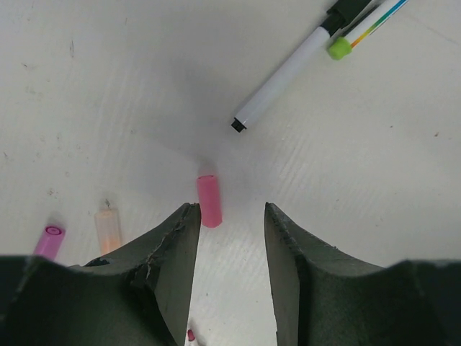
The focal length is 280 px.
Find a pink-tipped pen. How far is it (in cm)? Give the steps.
Location: (207, 183)
Edges: (206, 176), (213, 227)
Apparent size = √((213 − 206)² + (227 − 176)²) = 51 px
Real size ≈ 3.3 cm
Distance from the camera = focal length × real size ÷ apparent size = 280 × 3.3 ÷ 51 = 18.1 cm
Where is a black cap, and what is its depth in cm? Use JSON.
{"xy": [344, 11], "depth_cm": 14.6}
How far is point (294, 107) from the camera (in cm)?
16.7
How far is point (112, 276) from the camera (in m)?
0.047
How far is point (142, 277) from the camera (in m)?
0.060
